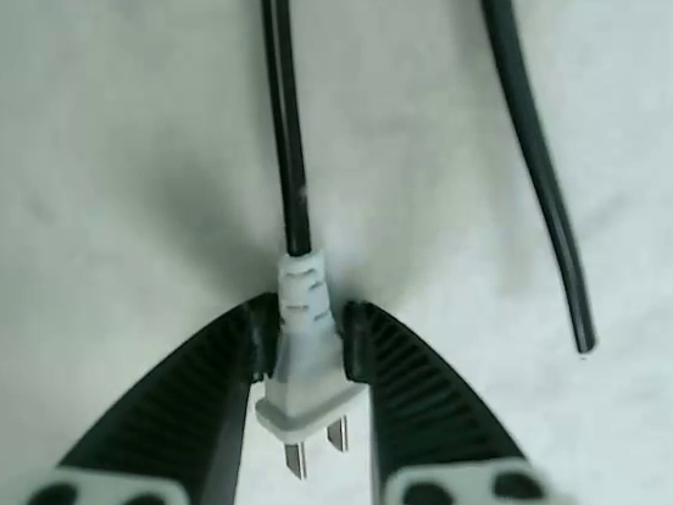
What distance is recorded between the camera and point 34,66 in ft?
0.343

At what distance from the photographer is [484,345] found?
13.5cm

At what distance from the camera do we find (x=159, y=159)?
0.113m

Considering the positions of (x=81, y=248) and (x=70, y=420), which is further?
(x=70, y=420)

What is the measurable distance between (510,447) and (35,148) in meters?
0.107

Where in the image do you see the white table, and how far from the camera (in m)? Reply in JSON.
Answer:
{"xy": [77, 137], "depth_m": 0.111}

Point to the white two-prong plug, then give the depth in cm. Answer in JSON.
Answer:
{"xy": [305, 383], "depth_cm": 12.7}

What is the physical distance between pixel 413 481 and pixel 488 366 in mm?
65

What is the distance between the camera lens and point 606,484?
0.517ft

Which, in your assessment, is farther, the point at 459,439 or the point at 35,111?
the point at 35,111

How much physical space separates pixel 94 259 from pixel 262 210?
4.2 centimetres

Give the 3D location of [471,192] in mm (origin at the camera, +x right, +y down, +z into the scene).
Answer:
(28, -13, 114)

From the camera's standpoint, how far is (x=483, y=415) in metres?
0.093

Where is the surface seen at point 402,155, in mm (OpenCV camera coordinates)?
(13, -20, 111)

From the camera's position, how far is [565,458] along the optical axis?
0.152 meters

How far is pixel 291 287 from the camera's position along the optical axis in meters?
0.119

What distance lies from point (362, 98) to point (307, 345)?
0.055 m

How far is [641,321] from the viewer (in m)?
0.128

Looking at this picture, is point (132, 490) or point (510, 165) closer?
point (132, 490)
